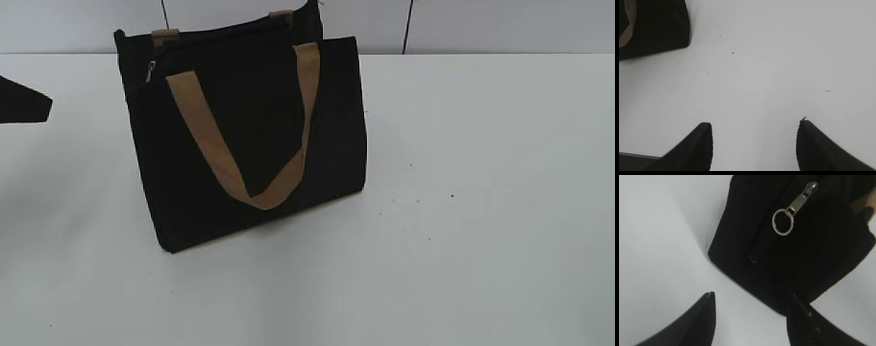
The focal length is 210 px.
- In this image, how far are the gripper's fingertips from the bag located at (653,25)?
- about 41.0cm
